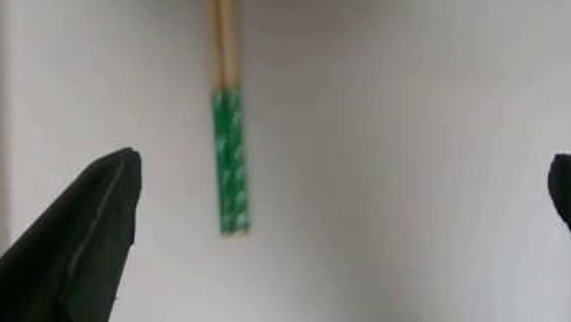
(1) What's the distance from my viewpoint to point (233,57)? [millimetres] No need to be exact.
Solution: 268
(2) What is the depth value of point (249,130)? [millimetres] No need to be exact.
Solution: 276
(3) Report the point-to-point distance between point (223,236) and point (467,319). [millimetres] No need to be exact.
Solution: 139
(4) Need to know how much deeper point (467,319) is than point (57,223). [millimetres] No need to be exact.
Solution: 191
(5) how far away is point (233,57) from point (357,170)
[millimetres] No need to be exact.
Solution: 83
(6) How far is point (357,170) from where the picture was taken? [millimetres] No need to be exact.
Solution: 276
